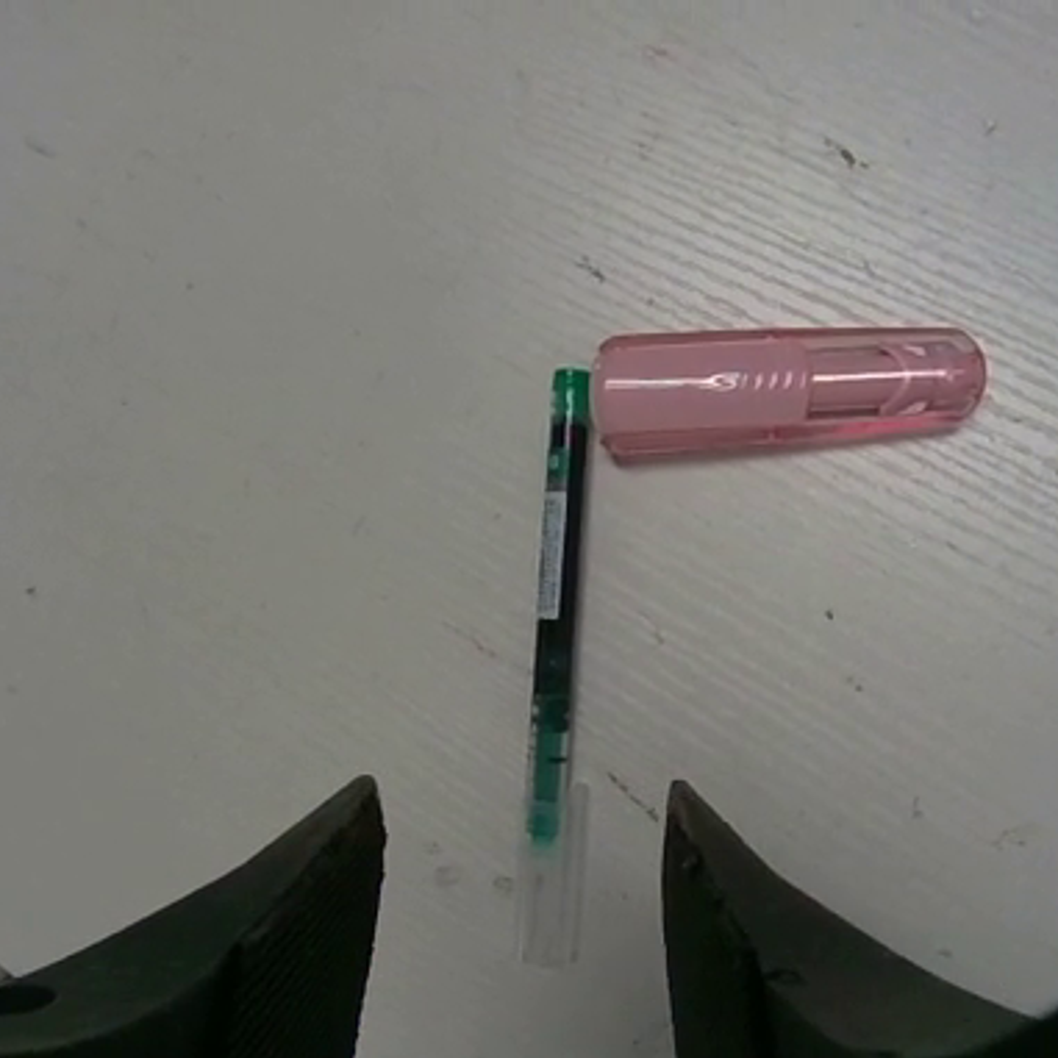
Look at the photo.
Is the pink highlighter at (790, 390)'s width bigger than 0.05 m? nope
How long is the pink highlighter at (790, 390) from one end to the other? 8 cm
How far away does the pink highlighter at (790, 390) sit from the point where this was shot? 24 cm
